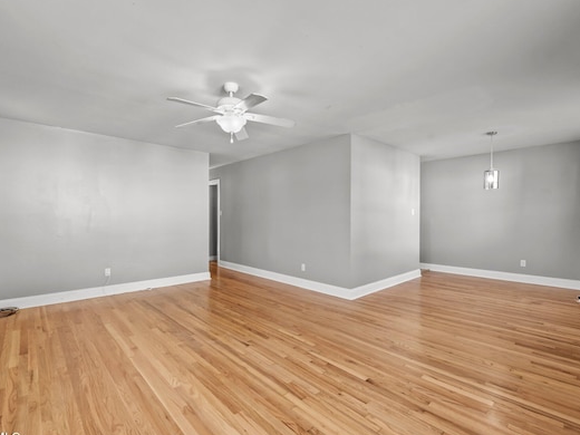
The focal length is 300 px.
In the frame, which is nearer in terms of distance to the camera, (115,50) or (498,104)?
(115,50)

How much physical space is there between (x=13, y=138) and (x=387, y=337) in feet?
16.9

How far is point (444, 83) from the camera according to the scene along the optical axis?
2838 mm

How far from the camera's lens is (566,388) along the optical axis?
87.2 inches

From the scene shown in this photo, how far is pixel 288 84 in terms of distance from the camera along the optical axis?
110 inches

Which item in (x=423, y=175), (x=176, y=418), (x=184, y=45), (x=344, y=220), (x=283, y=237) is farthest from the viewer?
(x=423, y=175)

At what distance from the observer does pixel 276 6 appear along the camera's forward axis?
5.86 ft

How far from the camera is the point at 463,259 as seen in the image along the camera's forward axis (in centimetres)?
639

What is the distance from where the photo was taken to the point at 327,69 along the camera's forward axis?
8.35 feet

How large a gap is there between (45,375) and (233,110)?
2594 millimetres

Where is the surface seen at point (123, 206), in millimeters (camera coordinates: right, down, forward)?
(-2669, -169, 4638)

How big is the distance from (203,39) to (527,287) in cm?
620

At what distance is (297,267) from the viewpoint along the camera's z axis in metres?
5.26

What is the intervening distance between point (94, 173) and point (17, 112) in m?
1.15

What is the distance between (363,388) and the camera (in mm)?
2126

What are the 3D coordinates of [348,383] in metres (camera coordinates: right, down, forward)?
(0.42, 1.21, 2.19)

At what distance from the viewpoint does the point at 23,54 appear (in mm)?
2206

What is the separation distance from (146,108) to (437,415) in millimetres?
3825

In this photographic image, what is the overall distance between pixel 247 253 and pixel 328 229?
2.25 metres

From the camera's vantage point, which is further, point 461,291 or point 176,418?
point 461,291

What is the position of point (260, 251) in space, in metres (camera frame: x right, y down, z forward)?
(-0.61, 0.69, 6.00)

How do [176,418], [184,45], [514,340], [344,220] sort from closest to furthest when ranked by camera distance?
[176,418]
[184,45]
[514,340]
[344,220]

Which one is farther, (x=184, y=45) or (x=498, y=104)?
(x=498, y=104)
